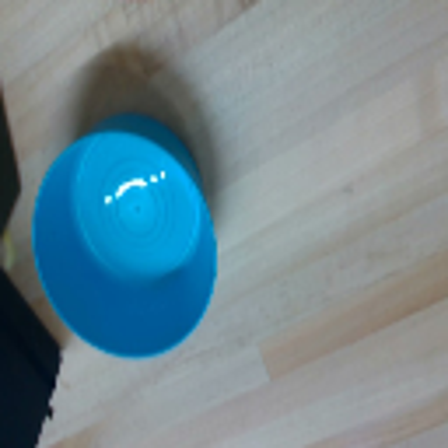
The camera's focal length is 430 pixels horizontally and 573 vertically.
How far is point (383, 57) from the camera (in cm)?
26.7
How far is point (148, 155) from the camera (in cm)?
29.0
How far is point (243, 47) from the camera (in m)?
0.26
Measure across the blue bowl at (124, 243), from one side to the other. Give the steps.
Real size ≈ 11.3 cm
Opposite edges: (36, 263), (207, 214)
Size in pixels = sqrt((207 - 36)^2 + (263 - 214)^2) = 178 px
